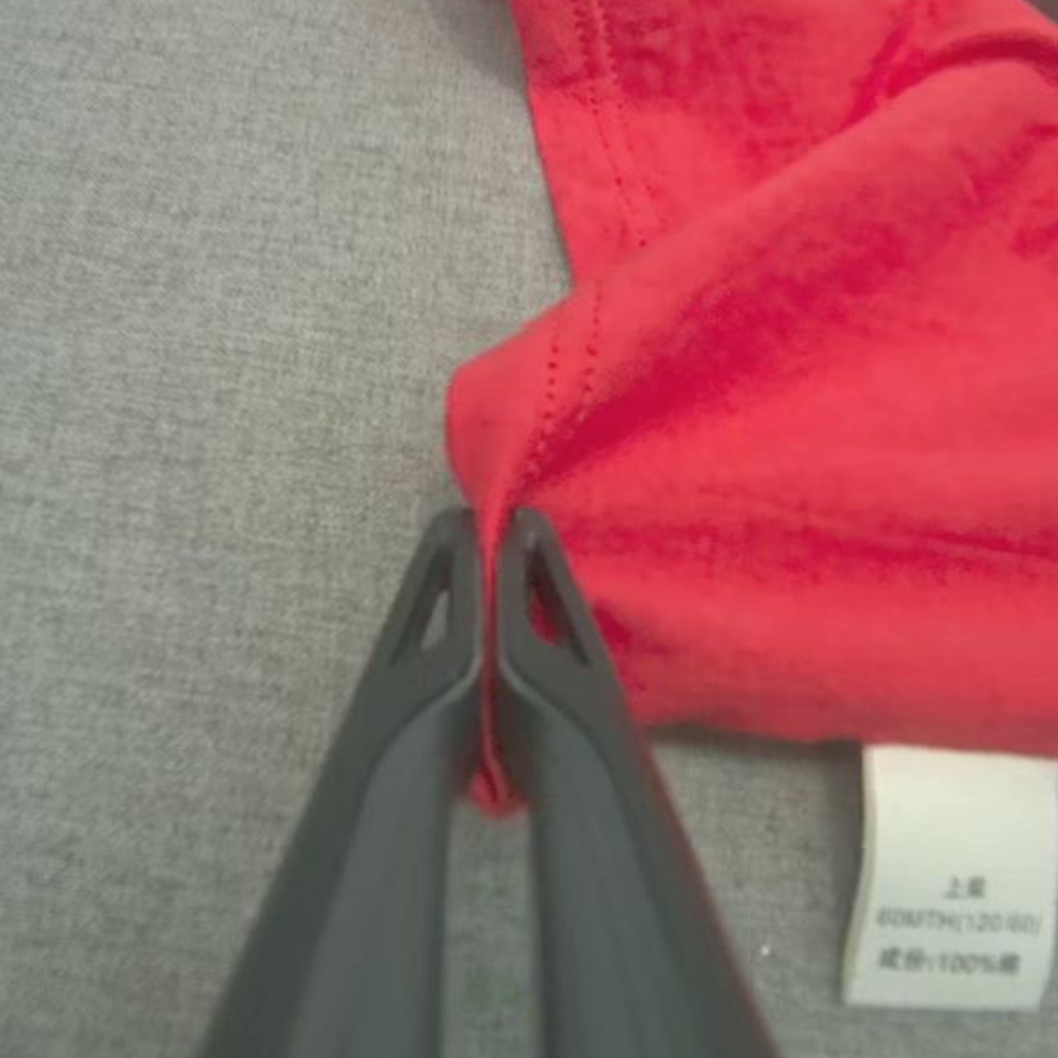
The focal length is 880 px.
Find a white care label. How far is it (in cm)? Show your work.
Location: (952, 876)
Endpoints: (945, 1010), (966, 752)
Size in the image = √((966 - 945)² + (1010 - 752)²) = 259 px
Actual size ≈ 3.2 cm
Distance from the camera = focal length · actual size / size in the image = 880 · 3.2 / 259 = 10.9 cm
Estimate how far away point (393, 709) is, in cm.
7.6
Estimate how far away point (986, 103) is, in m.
0.154
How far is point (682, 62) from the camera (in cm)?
17.0
